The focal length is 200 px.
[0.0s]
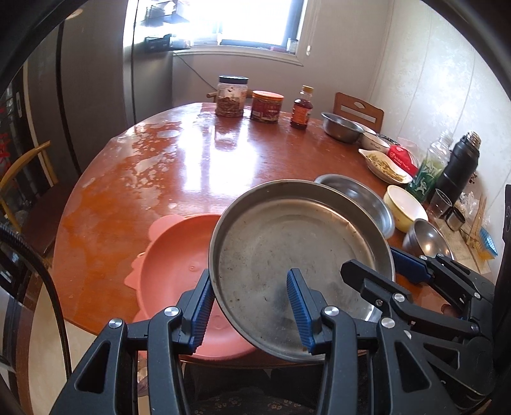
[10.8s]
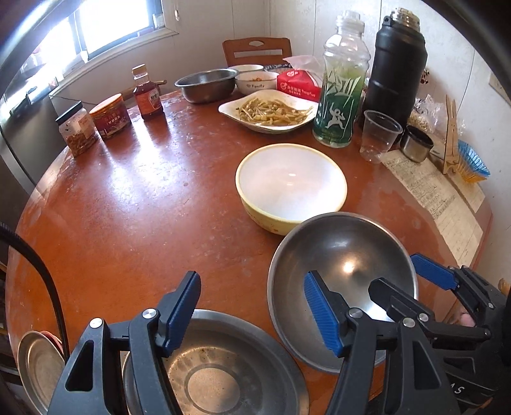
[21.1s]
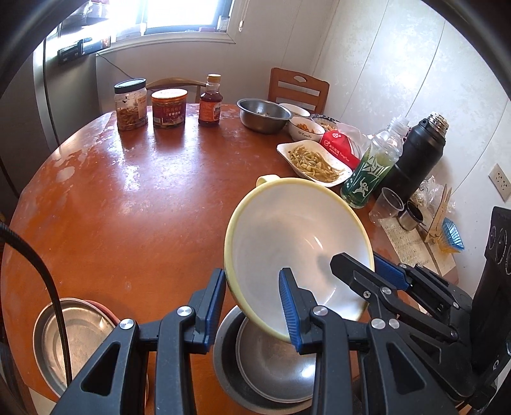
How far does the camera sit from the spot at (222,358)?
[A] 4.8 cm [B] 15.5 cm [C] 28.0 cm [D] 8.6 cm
B
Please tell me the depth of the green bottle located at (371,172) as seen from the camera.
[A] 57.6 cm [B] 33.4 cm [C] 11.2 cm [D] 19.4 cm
B
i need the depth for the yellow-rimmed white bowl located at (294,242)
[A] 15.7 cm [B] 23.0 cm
A
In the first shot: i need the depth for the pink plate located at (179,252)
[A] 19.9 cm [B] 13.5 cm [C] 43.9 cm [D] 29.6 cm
A
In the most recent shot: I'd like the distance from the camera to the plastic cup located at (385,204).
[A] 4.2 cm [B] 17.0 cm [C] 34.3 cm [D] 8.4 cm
C
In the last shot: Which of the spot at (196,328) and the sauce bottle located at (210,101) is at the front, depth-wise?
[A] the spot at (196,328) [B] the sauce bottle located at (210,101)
A
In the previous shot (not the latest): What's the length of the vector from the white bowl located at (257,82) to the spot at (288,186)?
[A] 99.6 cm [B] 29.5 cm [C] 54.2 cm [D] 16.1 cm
B
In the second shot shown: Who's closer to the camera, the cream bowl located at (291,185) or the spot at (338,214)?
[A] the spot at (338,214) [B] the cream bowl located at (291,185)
A
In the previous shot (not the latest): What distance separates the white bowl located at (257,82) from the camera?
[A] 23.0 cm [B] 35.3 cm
B
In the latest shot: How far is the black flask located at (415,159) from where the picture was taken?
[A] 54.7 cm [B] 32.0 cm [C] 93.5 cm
B
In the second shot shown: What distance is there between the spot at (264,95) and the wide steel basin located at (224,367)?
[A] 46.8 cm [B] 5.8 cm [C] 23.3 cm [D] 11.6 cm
A
